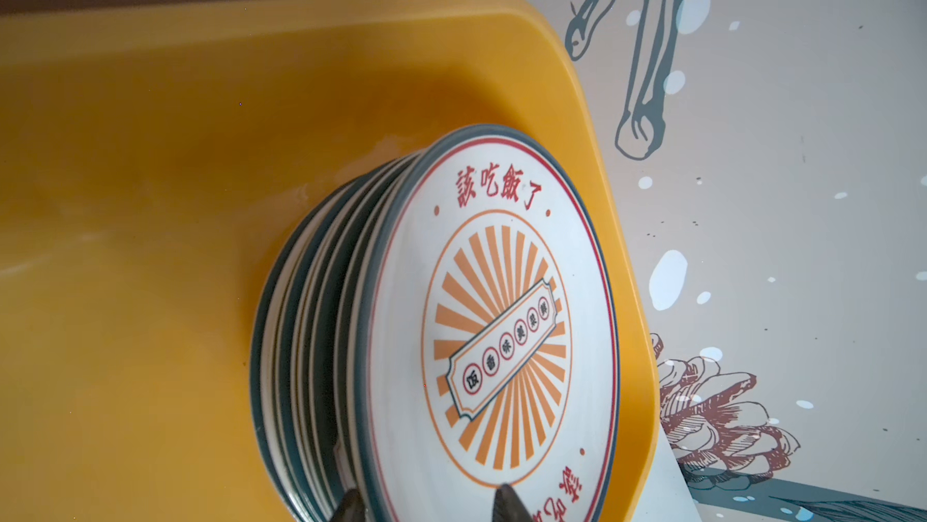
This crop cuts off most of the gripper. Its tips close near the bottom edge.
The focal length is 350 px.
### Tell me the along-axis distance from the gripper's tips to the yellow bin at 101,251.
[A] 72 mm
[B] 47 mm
B

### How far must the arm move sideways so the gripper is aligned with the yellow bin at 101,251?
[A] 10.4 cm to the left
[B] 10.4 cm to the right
A

